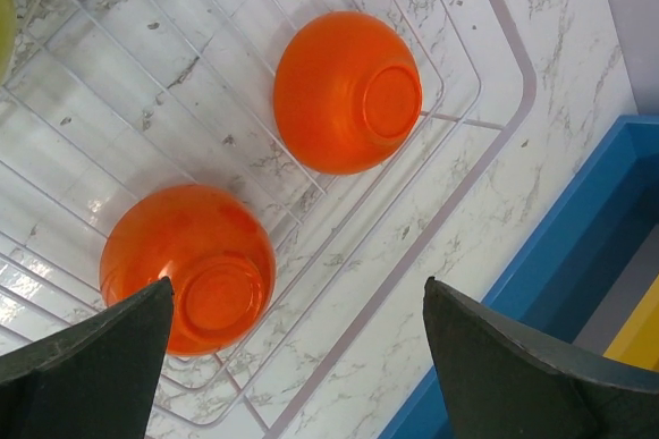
Does the orange bowl at column 347, row 90 lie closer than 24 centimetres to the tips of the claw?
Yes.
